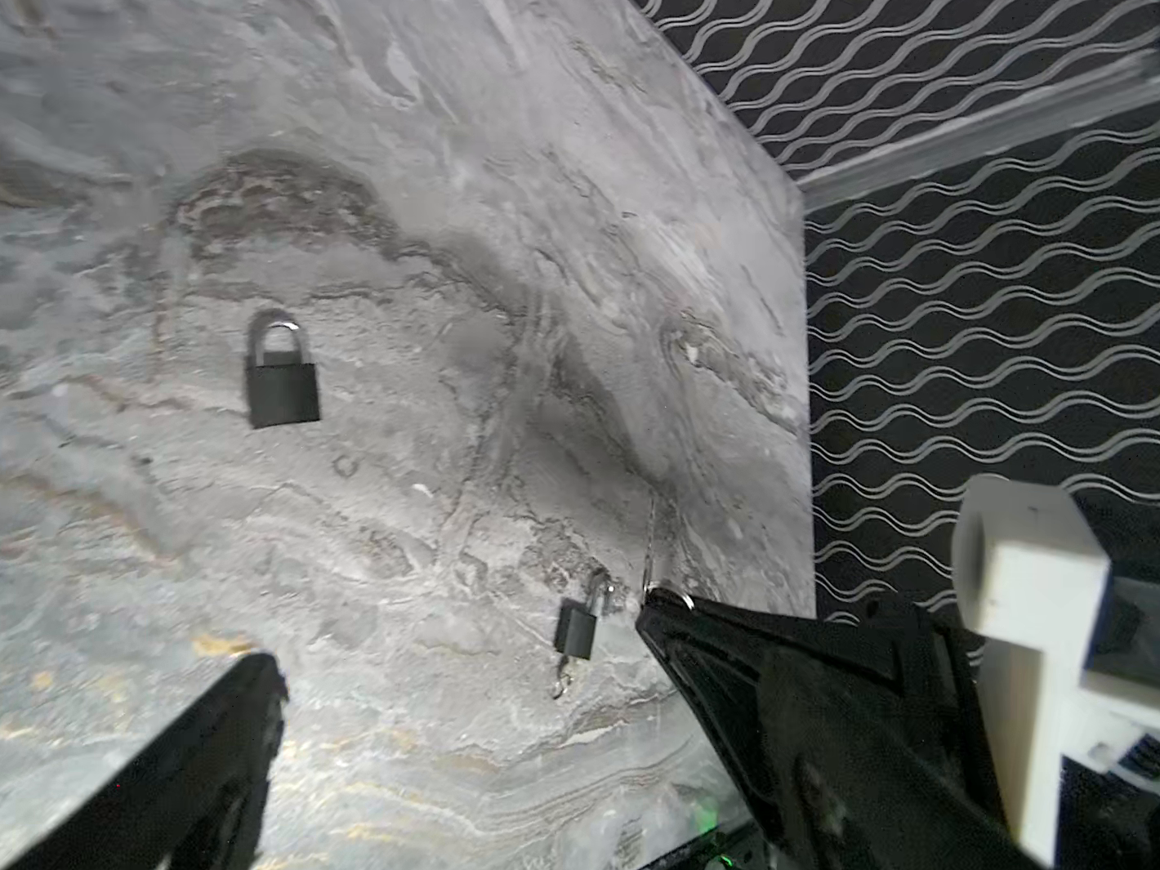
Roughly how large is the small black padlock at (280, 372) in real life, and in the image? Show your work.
True size: about 5.5 cm
Edge pixels: (274, 309), (285, 423)
Size in the image = sqrt((285 - 274)^2 + (423 - 309)^2) = 115 px
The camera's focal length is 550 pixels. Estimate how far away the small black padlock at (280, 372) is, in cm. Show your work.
Distance from the camera = focal length * true size / size in the image = 550 * 5.5 / 115 = 26.3 cm
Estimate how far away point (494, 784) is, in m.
0.336
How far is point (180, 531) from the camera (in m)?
0.241
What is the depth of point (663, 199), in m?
0.547
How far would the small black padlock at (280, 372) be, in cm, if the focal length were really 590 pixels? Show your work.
Distance from the camera = focal length * true size / size in the image = 590 * 5.5 / 115 = 28.2 cm
